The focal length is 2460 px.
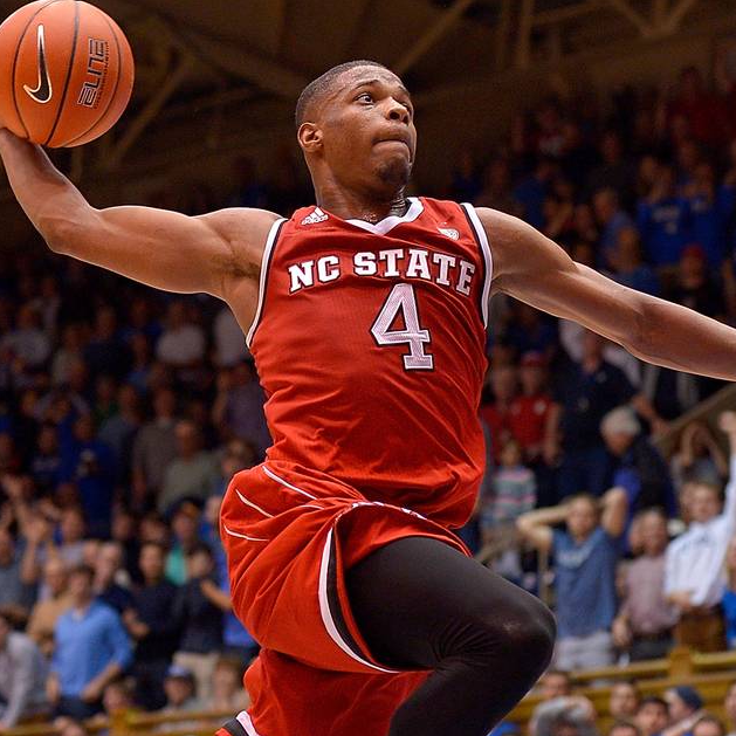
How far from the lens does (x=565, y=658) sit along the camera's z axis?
14872 millimetres

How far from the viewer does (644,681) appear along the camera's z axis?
1386 cm

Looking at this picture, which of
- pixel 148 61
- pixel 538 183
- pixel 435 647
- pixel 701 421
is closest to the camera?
pixel 435 647

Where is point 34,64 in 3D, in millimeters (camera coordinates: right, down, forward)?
(-782, -710, 5748)

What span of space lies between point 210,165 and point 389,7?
2.73 m

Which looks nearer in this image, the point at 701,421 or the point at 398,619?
the point at 398,619

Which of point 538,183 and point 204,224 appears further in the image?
point 538,183

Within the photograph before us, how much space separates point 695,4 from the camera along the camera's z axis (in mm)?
22422

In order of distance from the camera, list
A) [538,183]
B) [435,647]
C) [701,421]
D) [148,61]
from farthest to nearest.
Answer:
[148,61], [538,183], [701,421], [435,647]

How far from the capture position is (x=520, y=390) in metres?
17.3

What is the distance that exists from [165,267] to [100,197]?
19.3m

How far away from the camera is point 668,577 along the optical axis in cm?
1410

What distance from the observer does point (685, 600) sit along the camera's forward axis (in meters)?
14.0

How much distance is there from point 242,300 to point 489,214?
0.62m

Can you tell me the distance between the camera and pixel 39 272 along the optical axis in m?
23.9

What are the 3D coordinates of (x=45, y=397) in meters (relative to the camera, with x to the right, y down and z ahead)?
(-2.83, 0.26, 21.50)

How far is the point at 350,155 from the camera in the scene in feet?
18.7

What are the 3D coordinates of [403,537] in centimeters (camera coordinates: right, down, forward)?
(8, 37, 533)

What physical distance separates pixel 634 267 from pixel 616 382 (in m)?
1.33

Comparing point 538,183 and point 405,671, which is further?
point 538,183

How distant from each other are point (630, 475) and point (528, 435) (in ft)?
4.45

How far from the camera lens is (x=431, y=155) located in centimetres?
2286

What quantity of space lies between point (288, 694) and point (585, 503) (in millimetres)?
9319
